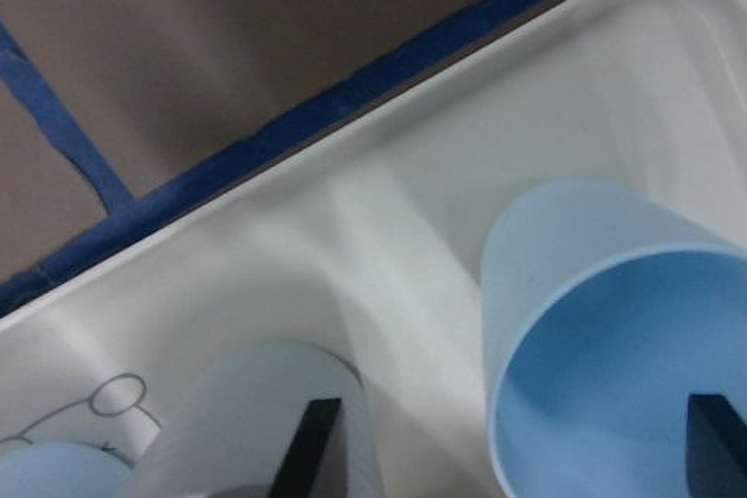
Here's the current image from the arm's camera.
distance camera to the pale blue IKEA cup seen at (621,311) (cm)	23
left or right the pale blue IKEA cup seen at (621,311)	right
